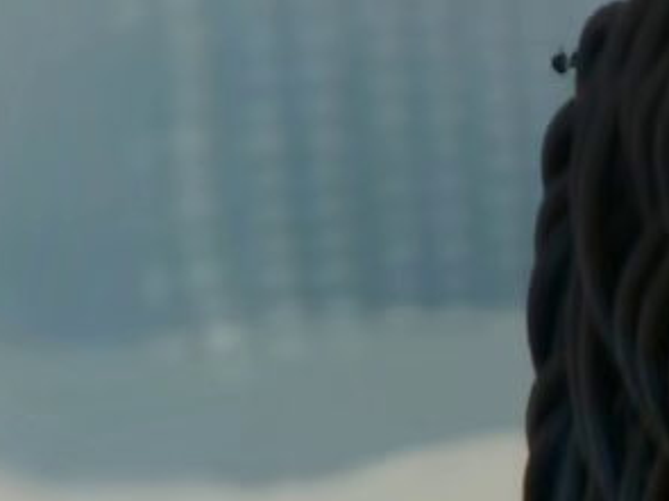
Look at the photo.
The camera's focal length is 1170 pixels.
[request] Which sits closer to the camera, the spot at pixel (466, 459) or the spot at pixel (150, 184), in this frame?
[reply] spot at pixel (150, 184)
